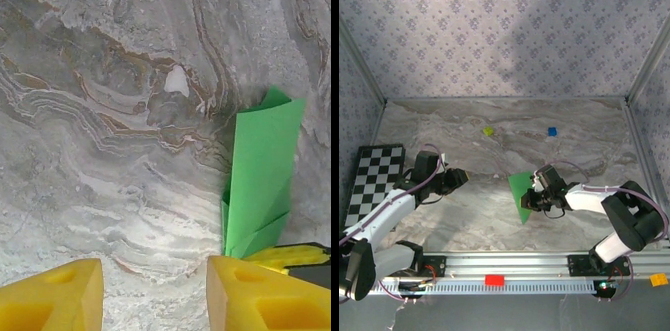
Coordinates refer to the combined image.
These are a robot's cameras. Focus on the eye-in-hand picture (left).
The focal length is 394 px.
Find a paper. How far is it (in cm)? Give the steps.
Location: (262, 175)
Endpoints: (249, 253), (273, 89)
Size in the image = √((273 - 249)² + (253 - 89)²) = 166 px
Real size ≈ 13.1 cm
Distance = focal length × real size / size in the image = 394 × 13.1 / 166 = 31.1 cm
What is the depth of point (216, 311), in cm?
8.3
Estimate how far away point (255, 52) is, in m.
0.293
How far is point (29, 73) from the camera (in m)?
0.176
